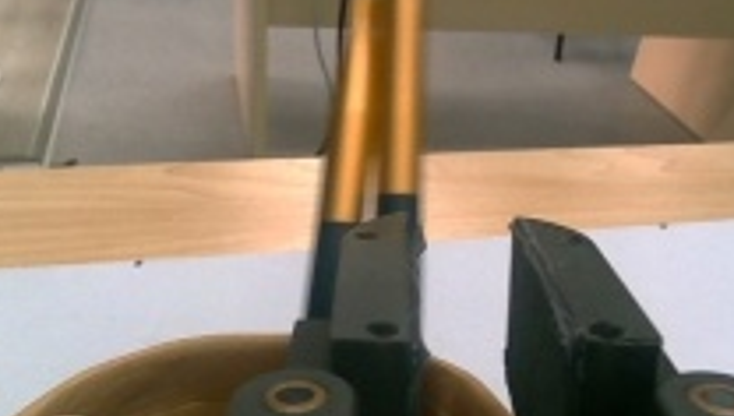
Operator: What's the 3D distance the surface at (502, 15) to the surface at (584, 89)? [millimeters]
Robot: 732 millimeters
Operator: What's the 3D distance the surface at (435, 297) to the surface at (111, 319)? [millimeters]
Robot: 103 millimeters
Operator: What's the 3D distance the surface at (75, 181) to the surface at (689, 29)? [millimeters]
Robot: 1589 millimeters
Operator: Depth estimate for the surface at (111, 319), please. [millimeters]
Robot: 231 millimeters
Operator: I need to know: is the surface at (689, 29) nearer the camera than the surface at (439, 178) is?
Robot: no
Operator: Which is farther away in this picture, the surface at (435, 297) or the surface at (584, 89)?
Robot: the surface at (584, 89)
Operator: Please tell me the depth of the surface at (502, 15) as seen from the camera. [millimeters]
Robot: 1546 millimeters
